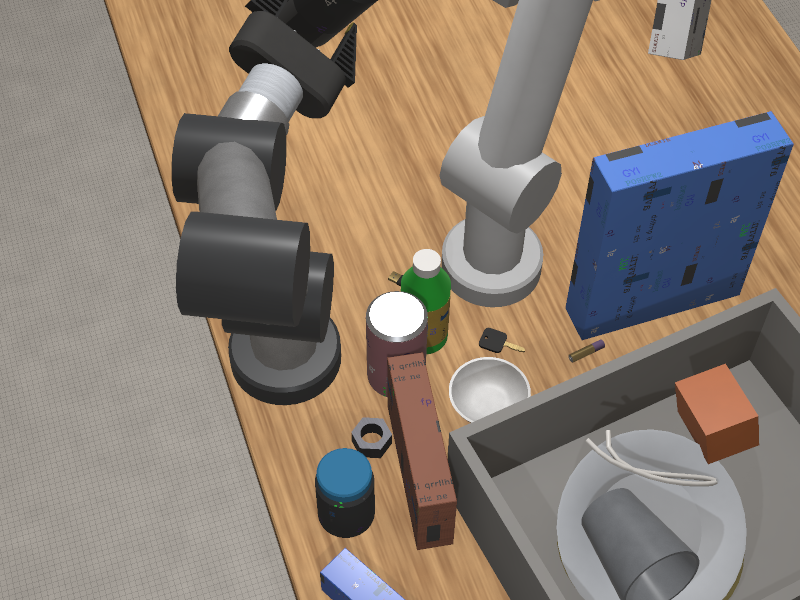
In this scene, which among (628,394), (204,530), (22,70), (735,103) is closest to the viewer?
(628,394)

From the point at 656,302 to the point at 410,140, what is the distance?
0.398 meters

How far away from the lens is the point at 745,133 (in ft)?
4.621

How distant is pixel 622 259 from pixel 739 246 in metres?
0.154

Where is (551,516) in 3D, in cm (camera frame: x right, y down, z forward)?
(16.0, 22.9, 144.6)

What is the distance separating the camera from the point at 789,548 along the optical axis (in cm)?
142.7

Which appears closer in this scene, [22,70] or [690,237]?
[690,237]

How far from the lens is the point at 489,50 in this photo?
6.081 ft

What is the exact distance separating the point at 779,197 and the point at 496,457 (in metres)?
0.545

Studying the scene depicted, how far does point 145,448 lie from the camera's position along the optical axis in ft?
7.457

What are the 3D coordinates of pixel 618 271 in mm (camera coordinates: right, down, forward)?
(237, -31, 1485)

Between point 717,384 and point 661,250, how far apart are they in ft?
0.564

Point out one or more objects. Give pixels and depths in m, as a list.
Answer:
- cup (637,548): 1.276 m
- jar (345,493): 1.358 m

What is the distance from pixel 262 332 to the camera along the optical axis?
4.715ft

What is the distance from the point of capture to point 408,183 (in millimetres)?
1716

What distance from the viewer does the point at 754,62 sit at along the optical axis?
1844 mm

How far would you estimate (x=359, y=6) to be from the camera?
1.524 m

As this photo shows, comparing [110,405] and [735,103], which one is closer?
[735,103]
